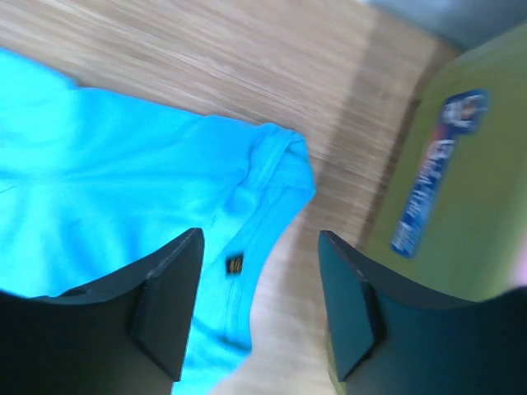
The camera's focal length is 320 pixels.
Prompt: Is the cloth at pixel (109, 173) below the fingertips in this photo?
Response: No.

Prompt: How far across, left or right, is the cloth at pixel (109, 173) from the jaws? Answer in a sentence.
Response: For the fingers to line up with the cloth at pixel (109, 173), the hand should shift 0.123 m to the left.

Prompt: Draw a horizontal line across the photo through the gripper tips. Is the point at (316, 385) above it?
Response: No.

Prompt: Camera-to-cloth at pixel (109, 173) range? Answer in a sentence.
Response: Measured from the camera, the cloth at pixel (109, 173) is 0.259 m away.

